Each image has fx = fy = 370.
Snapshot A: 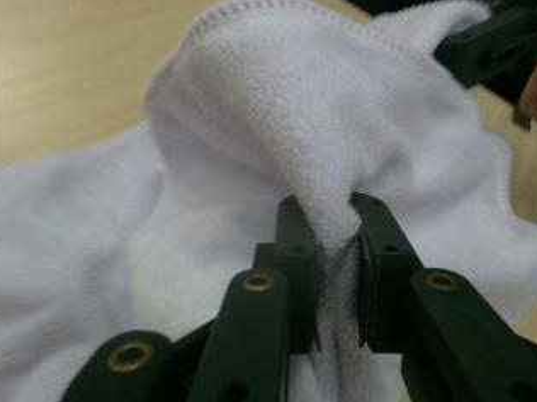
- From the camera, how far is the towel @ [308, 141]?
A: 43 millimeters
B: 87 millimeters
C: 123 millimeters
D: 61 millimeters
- B
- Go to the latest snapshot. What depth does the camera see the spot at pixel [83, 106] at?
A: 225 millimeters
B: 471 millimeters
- A
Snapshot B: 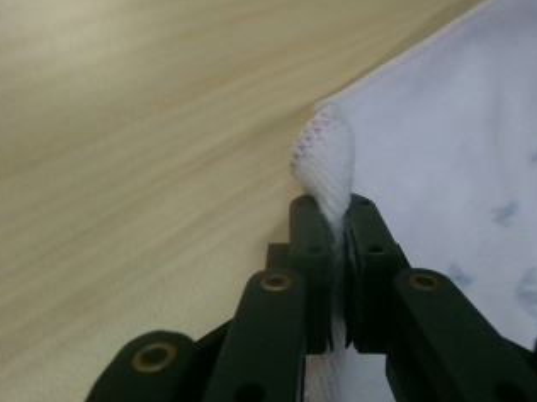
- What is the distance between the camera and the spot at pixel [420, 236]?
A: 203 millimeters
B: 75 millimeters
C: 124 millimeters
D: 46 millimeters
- C
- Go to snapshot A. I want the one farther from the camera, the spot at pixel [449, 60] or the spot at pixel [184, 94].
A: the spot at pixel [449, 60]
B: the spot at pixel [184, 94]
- A
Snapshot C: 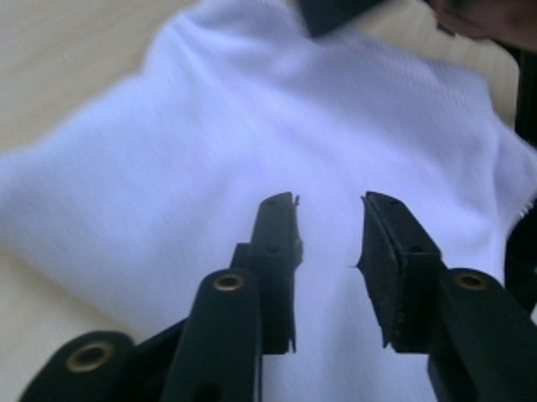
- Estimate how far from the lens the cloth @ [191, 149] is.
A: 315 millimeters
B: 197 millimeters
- B
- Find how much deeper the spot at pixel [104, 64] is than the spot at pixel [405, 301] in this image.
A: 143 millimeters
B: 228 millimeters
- A
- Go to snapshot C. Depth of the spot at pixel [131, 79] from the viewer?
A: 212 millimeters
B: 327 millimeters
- A
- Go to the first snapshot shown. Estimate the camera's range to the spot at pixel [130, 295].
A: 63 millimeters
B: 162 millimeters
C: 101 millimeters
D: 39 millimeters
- B
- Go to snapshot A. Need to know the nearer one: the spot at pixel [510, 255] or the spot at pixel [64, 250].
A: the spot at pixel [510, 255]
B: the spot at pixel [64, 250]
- A
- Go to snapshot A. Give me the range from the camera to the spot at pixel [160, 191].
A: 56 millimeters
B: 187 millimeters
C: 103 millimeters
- B
